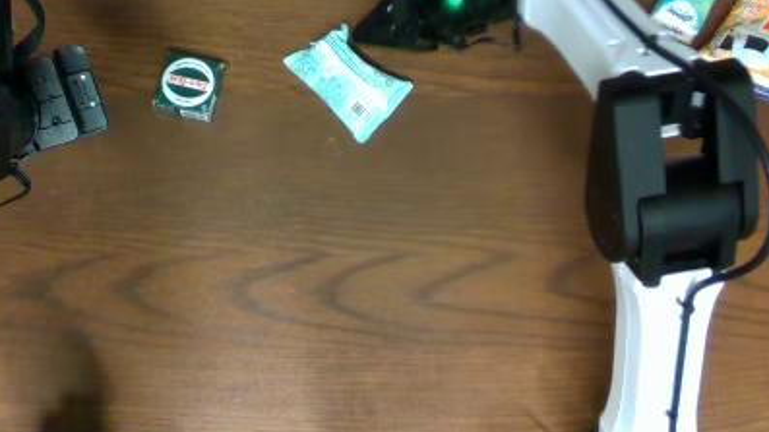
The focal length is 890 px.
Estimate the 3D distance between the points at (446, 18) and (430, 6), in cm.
1.9
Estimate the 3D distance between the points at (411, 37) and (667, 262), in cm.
32.5
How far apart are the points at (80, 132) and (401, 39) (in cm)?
33.7
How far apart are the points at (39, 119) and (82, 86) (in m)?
0.041
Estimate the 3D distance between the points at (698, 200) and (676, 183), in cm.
1.6
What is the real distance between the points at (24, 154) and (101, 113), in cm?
6.3
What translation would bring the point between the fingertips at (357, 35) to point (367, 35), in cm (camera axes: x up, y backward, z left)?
-0.2, 1.5, -0.9
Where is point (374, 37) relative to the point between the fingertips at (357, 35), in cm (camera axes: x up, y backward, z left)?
-0.5, 2.3, -1.6
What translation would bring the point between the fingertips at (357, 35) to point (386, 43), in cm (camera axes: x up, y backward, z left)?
-1.2, 3.7, -2.6
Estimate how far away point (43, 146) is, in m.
0.636
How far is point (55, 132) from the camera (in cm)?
63.5
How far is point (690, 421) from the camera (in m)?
0.651
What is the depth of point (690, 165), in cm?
57.7
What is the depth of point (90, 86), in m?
0.651
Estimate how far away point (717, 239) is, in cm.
56.8
